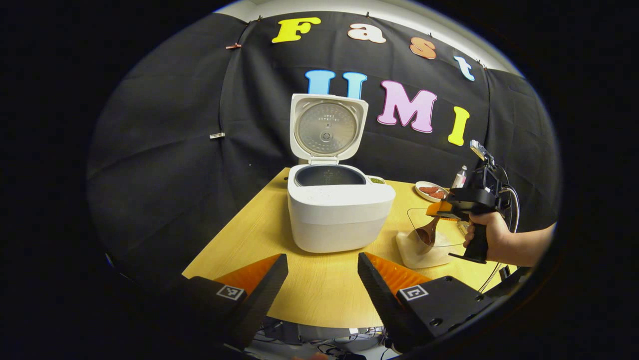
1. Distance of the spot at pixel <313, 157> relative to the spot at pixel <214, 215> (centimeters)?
75.4 cm
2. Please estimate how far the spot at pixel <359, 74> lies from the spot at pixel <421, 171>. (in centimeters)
74.3 cm
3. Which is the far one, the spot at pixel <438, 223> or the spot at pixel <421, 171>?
The spot at pixel <421, 171>
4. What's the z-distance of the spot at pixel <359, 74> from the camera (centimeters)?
65.0 cm
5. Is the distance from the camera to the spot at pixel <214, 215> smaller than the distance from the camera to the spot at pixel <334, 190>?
No
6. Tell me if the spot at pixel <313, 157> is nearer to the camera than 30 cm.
No
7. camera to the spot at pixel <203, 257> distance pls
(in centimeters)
27.7 cm
